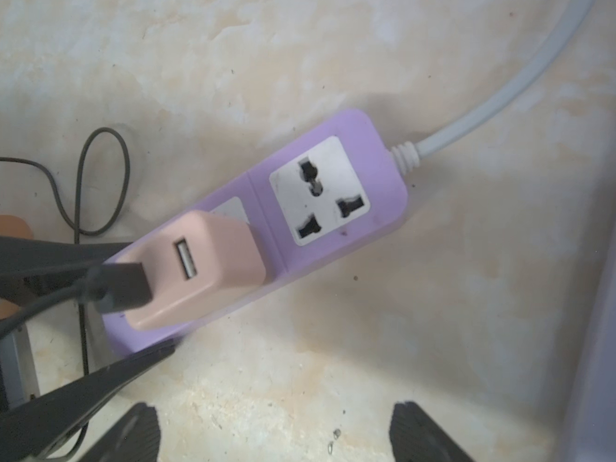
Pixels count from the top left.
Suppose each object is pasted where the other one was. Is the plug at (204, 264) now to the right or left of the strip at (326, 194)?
right
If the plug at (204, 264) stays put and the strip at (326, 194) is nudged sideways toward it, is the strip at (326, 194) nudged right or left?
left
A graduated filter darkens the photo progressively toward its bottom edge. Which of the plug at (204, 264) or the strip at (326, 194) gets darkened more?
the plug
